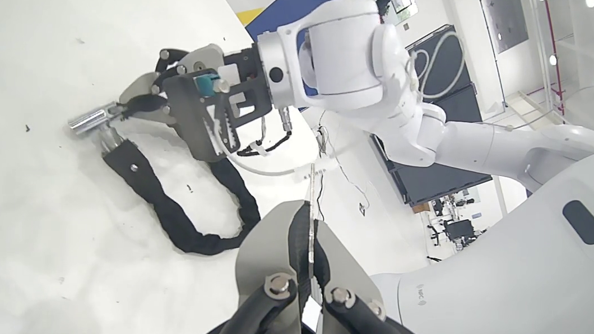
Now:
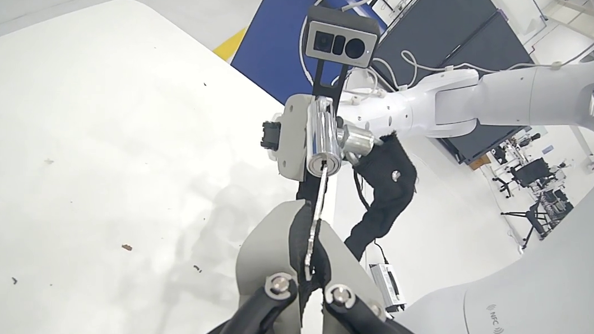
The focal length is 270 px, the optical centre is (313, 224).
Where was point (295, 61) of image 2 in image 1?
hidden
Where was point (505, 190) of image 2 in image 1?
[435, 239]
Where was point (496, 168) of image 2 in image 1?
[432, 218]
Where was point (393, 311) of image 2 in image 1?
hidden
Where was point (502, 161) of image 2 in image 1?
[439, 214]
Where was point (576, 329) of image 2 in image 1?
[479, 307]
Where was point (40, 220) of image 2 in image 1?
[60, 88]
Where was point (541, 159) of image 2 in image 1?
[469, 221]
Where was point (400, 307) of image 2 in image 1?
hidden
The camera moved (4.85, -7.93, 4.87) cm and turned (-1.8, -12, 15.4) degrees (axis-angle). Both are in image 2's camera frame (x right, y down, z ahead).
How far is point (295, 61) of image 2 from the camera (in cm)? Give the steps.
Match in image 1: hidden, so can't triangulate
Depth by eye ≈ 103.1 cm
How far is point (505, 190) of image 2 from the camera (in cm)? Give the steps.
Match in image 1: (435, 239)
Lens distortion: small
With the camera's turn undone = (435, 239) rotated by (1.8, 12, -15.4) degrees = (509, 186)
Parallax in x = 509 - 505 = 4 px, too small to triangulate
Depth by eye ≈ 519.9 cm
